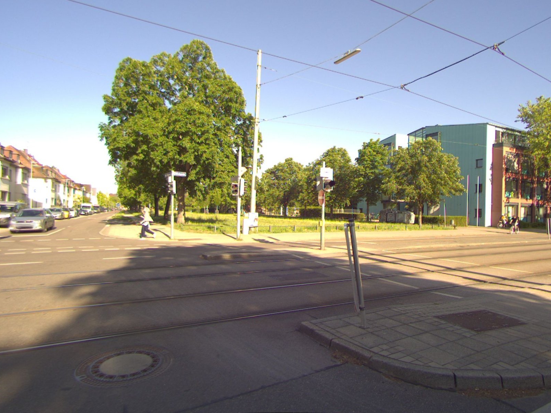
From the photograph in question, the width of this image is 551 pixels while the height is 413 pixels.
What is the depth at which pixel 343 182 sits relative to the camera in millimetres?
49262

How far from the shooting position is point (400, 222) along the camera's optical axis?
120 feet

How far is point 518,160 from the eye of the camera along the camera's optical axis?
45388 millimetres

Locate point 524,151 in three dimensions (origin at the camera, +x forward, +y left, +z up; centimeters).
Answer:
(4606, -3459, 732)

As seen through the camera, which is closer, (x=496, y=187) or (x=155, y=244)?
(x=155, y=244)

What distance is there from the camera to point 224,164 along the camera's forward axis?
2288 cm

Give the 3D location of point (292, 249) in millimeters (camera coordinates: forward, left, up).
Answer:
(12170, -630, -1498)

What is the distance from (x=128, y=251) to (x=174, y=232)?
782 cm

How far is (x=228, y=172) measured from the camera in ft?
78.5

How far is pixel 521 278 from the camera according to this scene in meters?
7.78

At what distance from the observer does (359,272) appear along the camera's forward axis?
26.8 ft

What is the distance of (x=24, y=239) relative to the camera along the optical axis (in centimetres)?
1603

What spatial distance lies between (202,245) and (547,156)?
1736 inches

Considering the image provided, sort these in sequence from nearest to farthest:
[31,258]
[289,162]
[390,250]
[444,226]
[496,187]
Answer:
[31,258]
[390,250]
[444,226]
[496,187]
[289,162]

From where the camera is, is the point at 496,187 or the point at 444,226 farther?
the point at 496,187

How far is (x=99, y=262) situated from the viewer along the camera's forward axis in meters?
8.88

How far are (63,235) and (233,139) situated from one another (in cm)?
1183

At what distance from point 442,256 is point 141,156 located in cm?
1796

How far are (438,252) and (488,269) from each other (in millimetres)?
3635

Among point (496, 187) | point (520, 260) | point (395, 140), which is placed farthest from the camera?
point (395, 140)

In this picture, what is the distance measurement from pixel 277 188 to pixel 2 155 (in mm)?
41797

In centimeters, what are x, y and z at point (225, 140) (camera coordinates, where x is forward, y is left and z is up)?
(2260, 334, 422)

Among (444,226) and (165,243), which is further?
(444,226)
